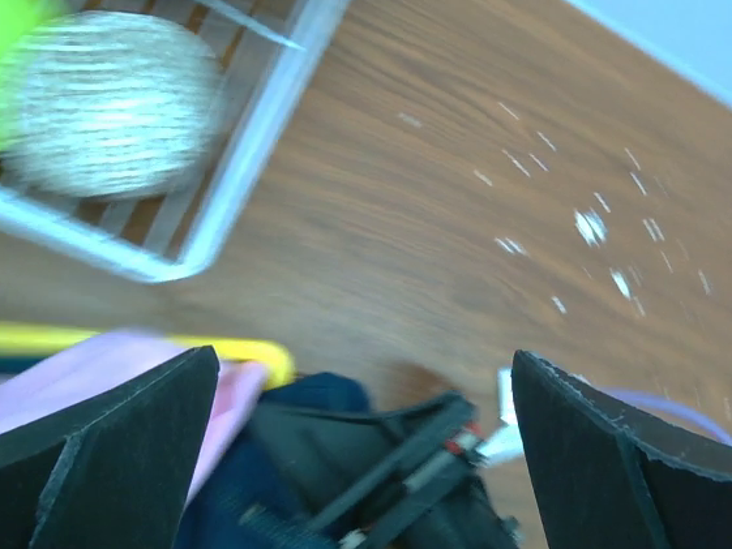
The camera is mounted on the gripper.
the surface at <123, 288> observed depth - 0.35 meters
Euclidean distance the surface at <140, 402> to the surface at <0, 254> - 0.30 meters
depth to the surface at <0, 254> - 0.34 meters
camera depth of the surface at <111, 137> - 0.30 meters
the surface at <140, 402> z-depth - 0.11 meters
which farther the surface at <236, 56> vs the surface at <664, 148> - The surface at <664, 148>
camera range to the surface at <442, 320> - 0.42 meters
